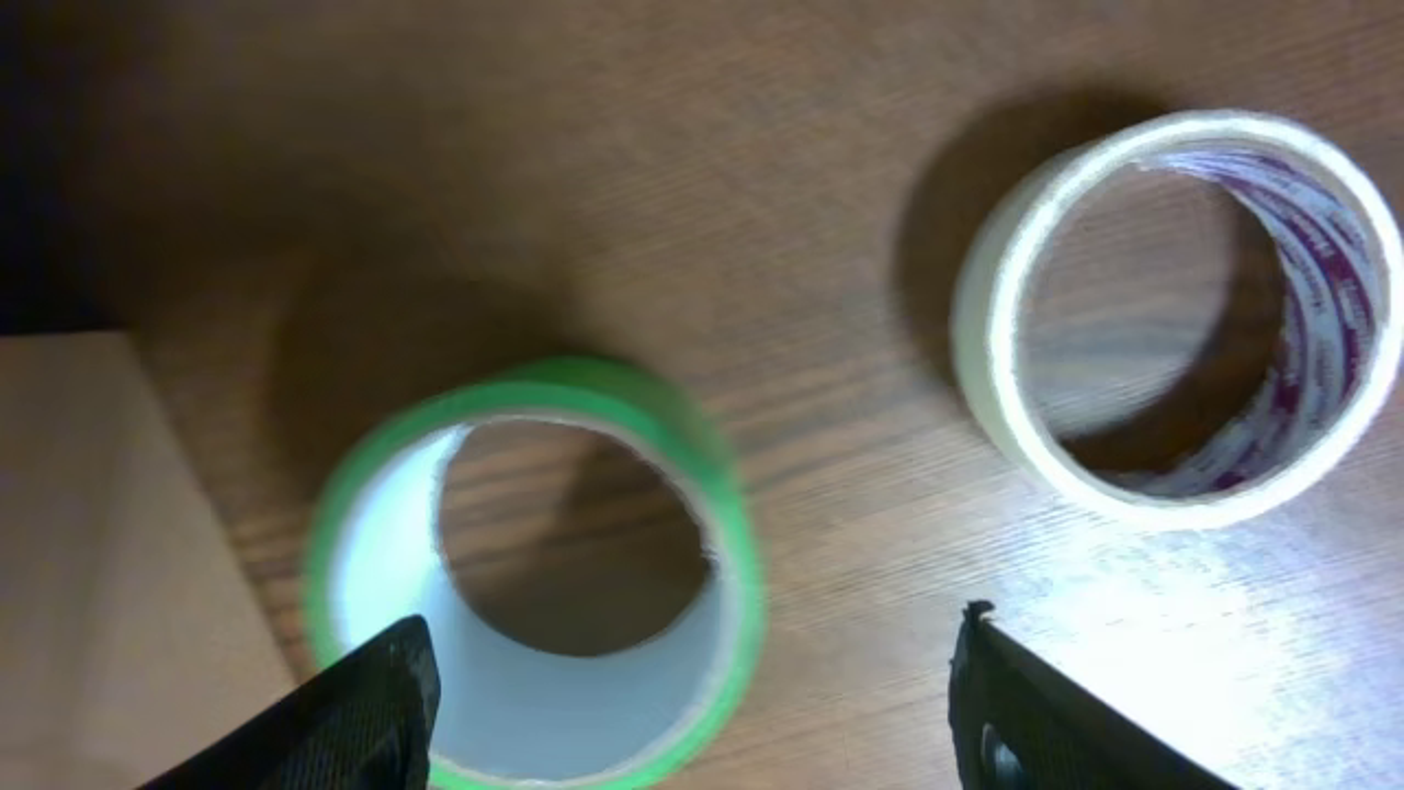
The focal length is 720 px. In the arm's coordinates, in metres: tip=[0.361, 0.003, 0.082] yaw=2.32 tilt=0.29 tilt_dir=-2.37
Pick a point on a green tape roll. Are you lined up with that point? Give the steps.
Green tape roll: at (553, 720)
Where the gripper would land: (696, 545)
Gap right in the picture ~ -0.034 m
Gap up in the picture ~ -0.051 m
Picture right, in the arm's axes = (cos(yaw), sin(yaw)) = (cos(2.32), sin(2.32)) = (-0.681, 0.732)
Picture up, in the arm's axes = (-sin(yaw), cos(yaw)) = (-0.732, -0.681)
Move = gap right * picture right + gap up * picture up = -0.034 * (-0.681, 0.732) + (-0.051) * (-0.732, -0.681) = (0.060, 0.010) m
Goal = tip + move = (0.361, 0.003) + (0.060, 0.010) = (0.421, 0.013) m
Distance to move = sqrt(0.060**2 + 0.010**2) = 0.061 m
Lined up (within 0.02 m)? 0.061 >= 0.02, so no
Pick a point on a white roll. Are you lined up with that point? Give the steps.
White roll: at (1251, 152)
Where the gripper would land: (696, 545)
Gap right in the picture ~ 0.120 m
Gap up in the picture ~ 0.079 m
Picture right, in the arm's axes = (cos(yaw), sin(yaw)) = (cos(2.32), sin(2.32)) = (-0.681, 0.732)
Picture up, in the arm's axes = (-sin(yaw), cos(yaw)) = (-0.732, -0.681)
Move = gap right * picture right + gap up * picture up = 0.120 * (-0.681, 0.732) + 0.079 * (-0.732, -0.681) = (-0.140, 0.034) m
Goal = tip + move = (0.361, 0.003) + (-0.140, 0.034) = (0.221, 0.037) m
Distance to move = sqrt((-0.140)**2 + 0.034**2) = 0.144 m
Lined up (within 0.02 m)? 0.144 >= 0.02, so no
